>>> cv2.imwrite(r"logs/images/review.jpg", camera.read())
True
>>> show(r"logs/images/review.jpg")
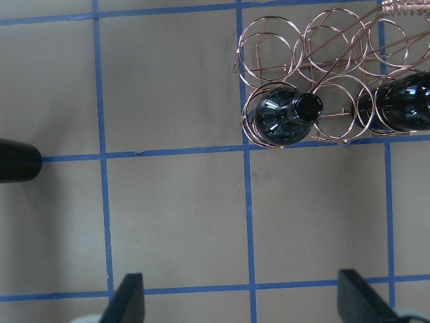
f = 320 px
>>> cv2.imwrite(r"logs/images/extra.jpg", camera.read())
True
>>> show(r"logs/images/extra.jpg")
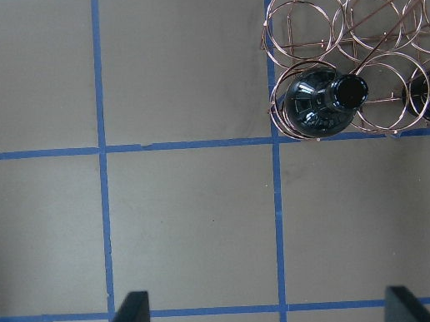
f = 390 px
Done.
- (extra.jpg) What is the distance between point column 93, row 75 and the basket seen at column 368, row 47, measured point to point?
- 37.8 centimetres.
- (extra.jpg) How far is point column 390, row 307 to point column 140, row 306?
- 8.9 centimetres.
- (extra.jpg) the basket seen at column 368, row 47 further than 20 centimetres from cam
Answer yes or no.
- Yes.
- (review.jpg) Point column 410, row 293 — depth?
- 54.5 centimetres.
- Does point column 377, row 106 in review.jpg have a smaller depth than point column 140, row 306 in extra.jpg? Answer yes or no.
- No.
